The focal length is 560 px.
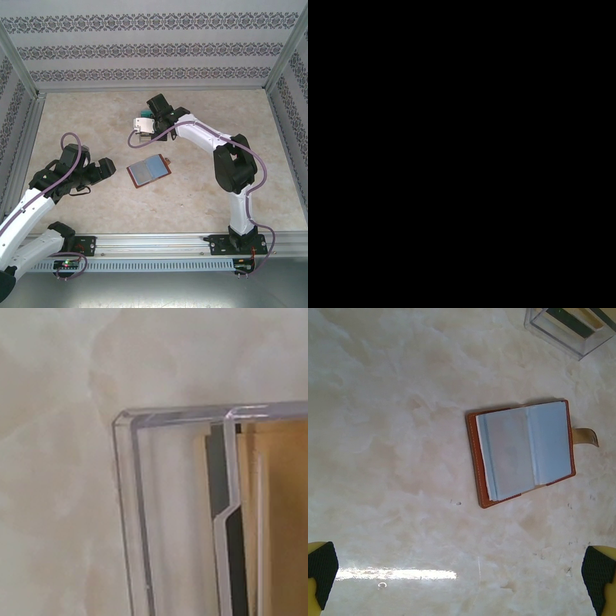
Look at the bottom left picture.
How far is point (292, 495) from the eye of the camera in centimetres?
14.3

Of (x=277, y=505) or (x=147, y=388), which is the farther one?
(x=147, y=388)

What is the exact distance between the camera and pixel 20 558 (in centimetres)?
16.9

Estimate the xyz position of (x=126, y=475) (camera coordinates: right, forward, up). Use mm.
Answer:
(-8, 175, -4)

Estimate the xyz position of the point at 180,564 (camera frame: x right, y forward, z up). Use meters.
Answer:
(0.009, 0.180, -0.033)

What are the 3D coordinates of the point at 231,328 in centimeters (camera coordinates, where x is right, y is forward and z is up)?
(2.5, 18.5, 4.3)

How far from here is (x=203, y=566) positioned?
0.18 m

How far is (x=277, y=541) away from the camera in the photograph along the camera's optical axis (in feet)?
0.47

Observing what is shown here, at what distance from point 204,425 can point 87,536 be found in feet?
0.16

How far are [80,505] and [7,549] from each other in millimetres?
24

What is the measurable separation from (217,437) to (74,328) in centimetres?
5.1

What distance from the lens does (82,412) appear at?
173 mm

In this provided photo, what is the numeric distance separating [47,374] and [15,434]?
0.063 ft

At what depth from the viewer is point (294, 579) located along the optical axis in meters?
0.14

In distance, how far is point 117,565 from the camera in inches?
6.95

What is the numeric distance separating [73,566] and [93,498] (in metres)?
0.02

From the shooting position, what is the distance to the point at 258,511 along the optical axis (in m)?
0.14

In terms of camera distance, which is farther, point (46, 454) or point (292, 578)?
point (46, 454)

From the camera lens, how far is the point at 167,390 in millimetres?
179

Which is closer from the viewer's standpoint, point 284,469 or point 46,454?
point 284,469
